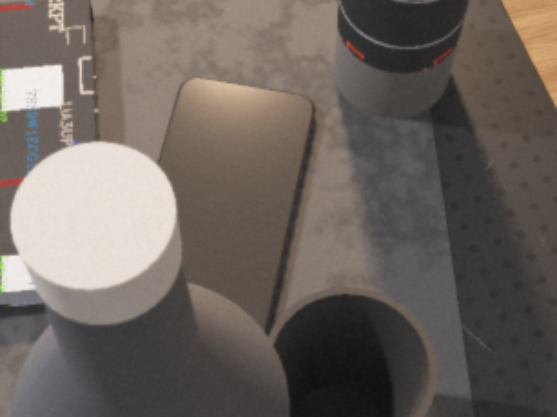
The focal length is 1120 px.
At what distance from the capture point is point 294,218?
542 millimetres

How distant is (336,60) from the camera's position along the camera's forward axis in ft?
1.850

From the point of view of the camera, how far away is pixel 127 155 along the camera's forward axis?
0.687 ft

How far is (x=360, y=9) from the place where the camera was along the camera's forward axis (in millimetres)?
506

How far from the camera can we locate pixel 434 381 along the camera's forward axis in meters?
0.417

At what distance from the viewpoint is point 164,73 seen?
580 millimetres

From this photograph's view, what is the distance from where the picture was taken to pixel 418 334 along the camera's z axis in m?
0.426

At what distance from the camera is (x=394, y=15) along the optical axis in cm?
49.5
